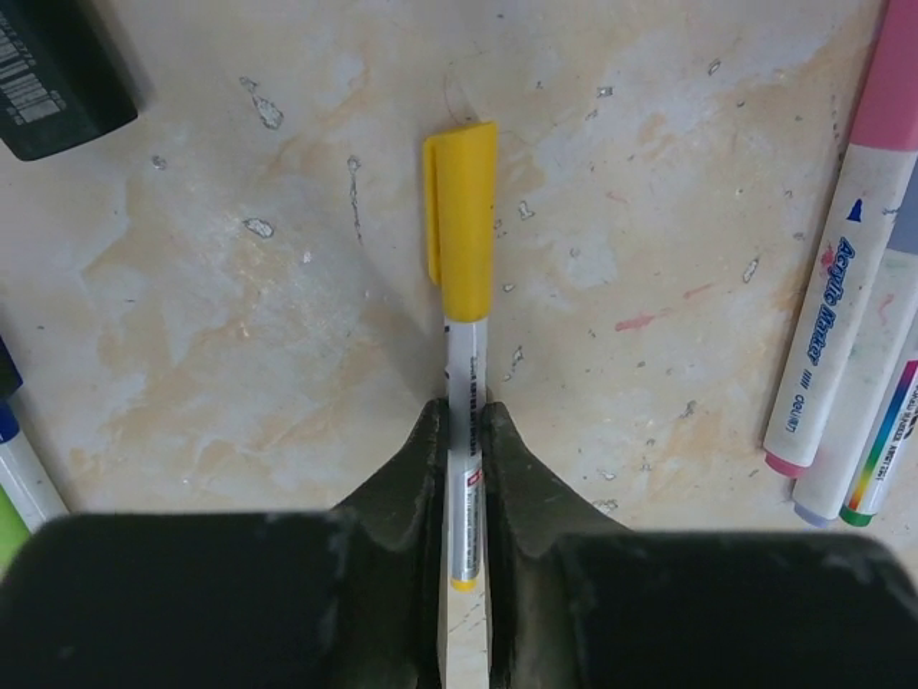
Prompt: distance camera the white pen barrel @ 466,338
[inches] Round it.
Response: around 5 in

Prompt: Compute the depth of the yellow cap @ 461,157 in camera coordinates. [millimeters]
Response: around 108 mm

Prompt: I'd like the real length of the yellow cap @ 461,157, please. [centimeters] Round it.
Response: around 4 cm

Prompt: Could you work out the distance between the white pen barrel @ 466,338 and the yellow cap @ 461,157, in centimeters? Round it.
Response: around 4 cm

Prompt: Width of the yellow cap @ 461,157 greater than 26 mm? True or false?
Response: false

